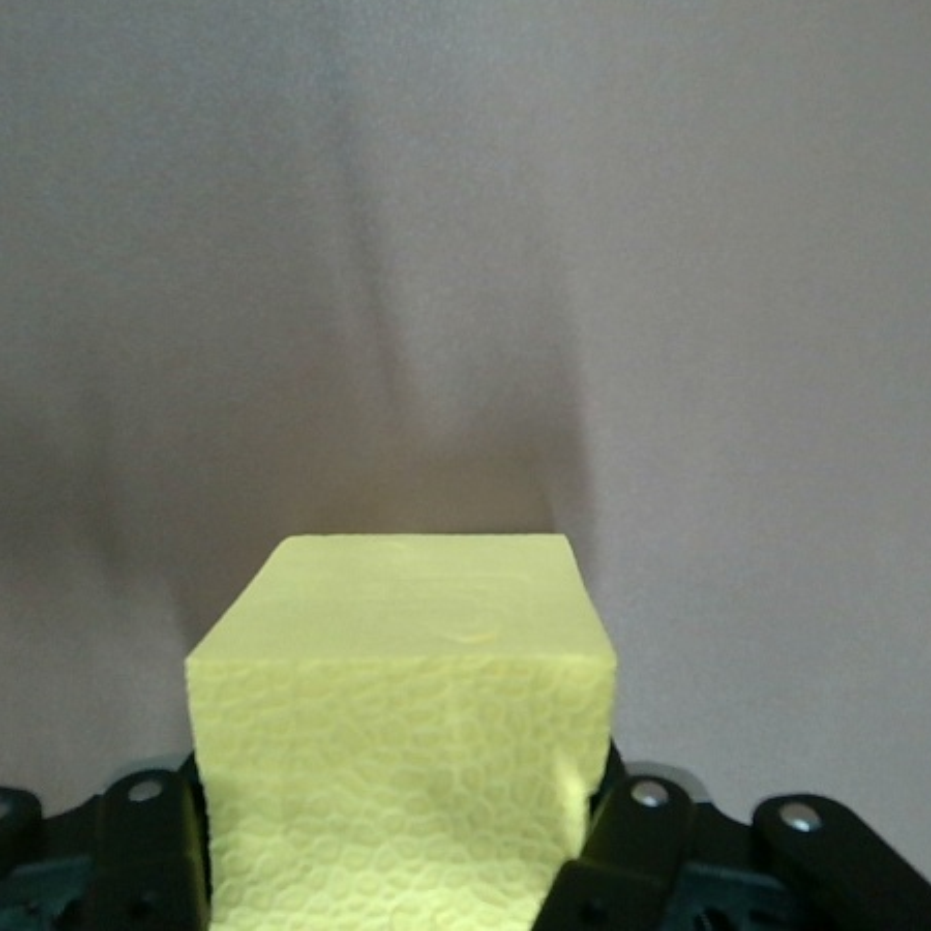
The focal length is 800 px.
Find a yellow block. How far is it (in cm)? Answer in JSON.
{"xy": [404, 692], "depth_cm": 10.9}
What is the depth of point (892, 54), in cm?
16.4
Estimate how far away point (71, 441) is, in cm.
15.7
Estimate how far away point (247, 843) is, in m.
0.113
